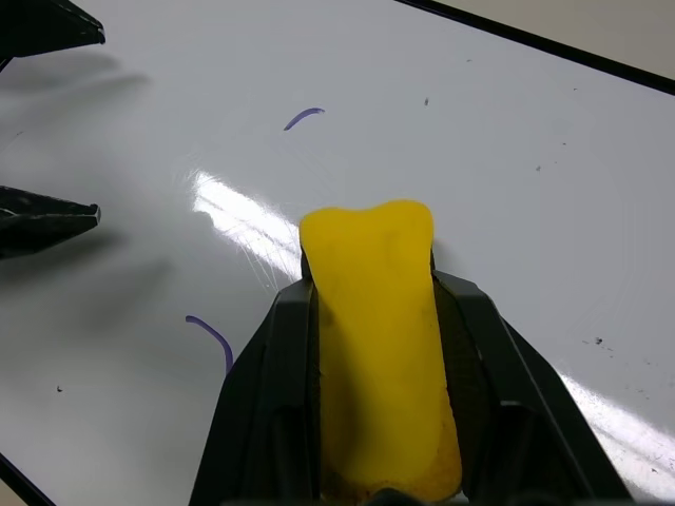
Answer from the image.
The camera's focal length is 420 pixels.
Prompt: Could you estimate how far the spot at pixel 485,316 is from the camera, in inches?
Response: 3 inches

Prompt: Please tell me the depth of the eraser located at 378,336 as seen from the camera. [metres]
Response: 0.09 metres

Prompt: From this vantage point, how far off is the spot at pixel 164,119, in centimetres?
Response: 16 centimetres

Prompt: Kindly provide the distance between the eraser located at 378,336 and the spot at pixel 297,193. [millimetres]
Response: 65 millimetres

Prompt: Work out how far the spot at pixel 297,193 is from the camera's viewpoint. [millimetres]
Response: 138 millimetres

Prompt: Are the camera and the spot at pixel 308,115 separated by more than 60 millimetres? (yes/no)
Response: yes

